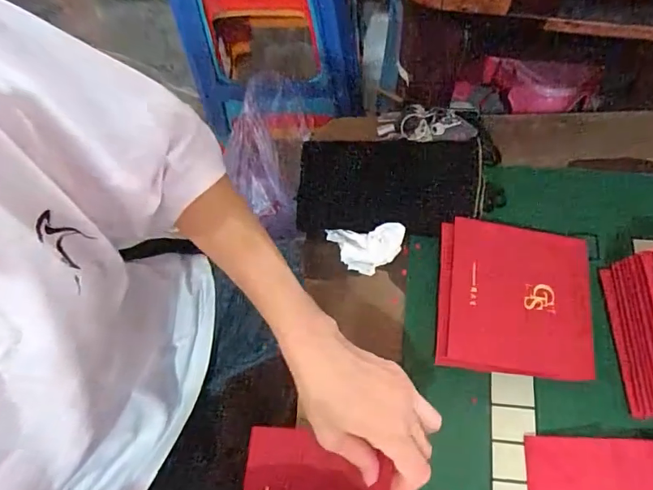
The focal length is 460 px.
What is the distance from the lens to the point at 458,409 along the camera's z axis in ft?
1.341

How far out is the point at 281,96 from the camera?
0.846 meters

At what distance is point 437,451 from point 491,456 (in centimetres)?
5.0

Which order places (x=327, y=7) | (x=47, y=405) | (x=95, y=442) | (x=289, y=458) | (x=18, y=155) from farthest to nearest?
1. (x=327, y=7)
2. (x=95, y=442)
3. (x=289, y=458)
4. (x=47, y=405)
5. (x=18, y=155)

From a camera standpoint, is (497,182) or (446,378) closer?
(446,378)

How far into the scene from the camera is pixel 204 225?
0.377 meters

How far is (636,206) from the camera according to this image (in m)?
0.475

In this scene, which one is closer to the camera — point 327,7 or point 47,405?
point 47,405

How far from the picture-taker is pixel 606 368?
1.359 feet

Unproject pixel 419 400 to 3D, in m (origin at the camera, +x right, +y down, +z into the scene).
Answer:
(0.072, 0.119, 0.347)

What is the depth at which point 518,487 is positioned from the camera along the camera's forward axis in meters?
0.386

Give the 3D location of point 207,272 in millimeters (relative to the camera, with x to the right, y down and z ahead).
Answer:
(-144, 34, 580)

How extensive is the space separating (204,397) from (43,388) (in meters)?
0.240

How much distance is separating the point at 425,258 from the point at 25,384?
34.0 centimetres

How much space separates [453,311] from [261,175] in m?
0.507

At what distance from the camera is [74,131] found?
314 mm

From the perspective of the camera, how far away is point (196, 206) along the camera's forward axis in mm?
385

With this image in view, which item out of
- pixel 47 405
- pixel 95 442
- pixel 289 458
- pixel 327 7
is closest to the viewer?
pixel 47 405

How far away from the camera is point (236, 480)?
1.665 feet

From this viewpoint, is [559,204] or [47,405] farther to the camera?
[559,204]

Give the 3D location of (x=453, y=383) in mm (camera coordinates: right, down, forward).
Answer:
(117, 127, 414)

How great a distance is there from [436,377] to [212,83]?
0.731 metres

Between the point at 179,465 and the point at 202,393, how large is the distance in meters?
0.078
